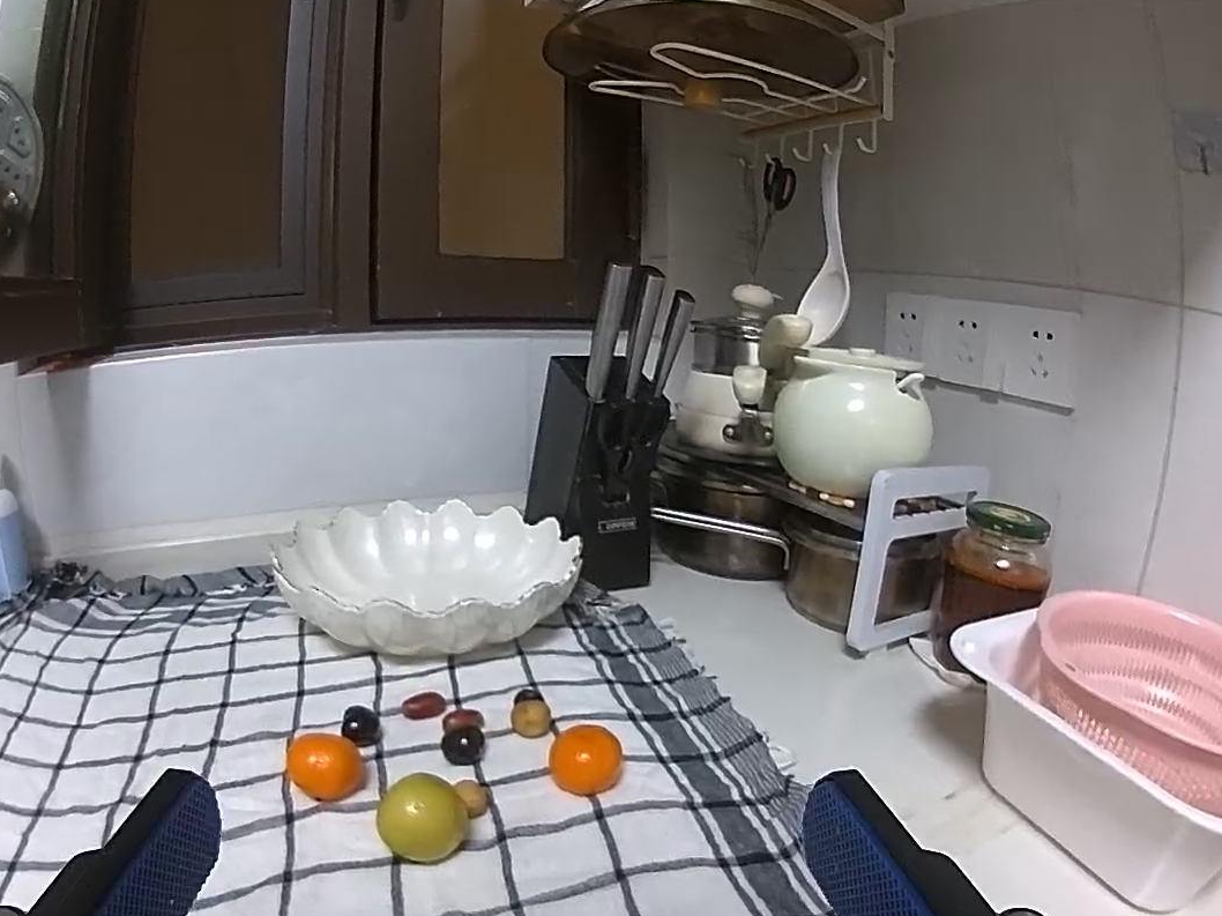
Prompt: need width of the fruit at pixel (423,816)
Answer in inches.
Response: About 2.0 inches.

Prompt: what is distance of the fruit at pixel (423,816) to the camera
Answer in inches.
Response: It's about 13.8 inches away.

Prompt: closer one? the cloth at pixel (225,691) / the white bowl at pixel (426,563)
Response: the cloth

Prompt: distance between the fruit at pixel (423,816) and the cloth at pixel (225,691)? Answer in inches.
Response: Approximately 9.9 inches.

